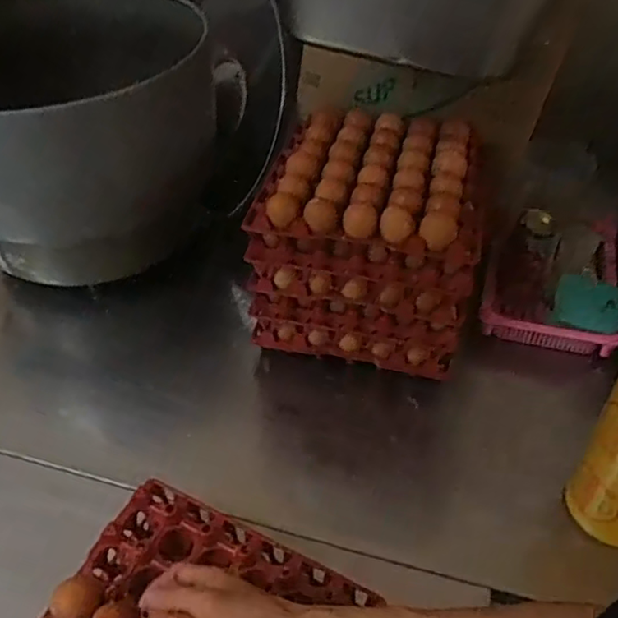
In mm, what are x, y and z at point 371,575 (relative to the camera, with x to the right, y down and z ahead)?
(72, 303, 716)

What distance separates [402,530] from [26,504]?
47.2 centimetres

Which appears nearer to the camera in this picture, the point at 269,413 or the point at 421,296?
the point at 421,296

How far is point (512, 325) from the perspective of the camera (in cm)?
92.1

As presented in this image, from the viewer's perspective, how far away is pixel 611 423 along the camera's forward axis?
0.664 m

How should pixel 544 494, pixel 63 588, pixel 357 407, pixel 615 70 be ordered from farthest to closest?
pixel 615 70 > pixel 357 407 > pixel 544 494 > pixel 63 588

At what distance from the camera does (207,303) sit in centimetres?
114.7

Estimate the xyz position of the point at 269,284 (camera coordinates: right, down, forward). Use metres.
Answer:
(-0.052, -0.032, 0.840)

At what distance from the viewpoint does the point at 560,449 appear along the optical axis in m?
0.825

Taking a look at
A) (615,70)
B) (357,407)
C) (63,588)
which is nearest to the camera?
(63,588)

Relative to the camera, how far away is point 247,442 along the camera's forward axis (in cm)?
84.6

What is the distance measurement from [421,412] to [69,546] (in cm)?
47.7

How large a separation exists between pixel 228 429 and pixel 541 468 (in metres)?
0.414

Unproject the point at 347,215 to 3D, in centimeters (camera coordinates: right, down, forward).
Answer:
(4.6, -11.3, 76.3)

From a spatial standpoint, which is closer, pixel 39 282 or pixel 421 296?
pixel 421 296

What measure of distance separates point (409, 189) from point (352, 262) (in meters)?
0.114

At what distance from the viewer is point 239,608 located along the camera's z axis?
46.2cm

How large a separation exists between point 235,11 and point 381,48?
1.006 ft

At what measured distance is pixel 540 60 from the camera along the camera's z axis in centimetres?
93.8

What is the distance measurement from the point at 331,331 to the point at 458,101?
42.6 cm

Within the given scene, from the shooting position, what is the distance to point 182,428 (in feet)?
2.836

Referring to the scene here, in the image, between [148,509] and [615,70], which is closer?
[148,509]

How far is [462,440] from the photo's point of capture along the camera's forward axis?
0.833 meters
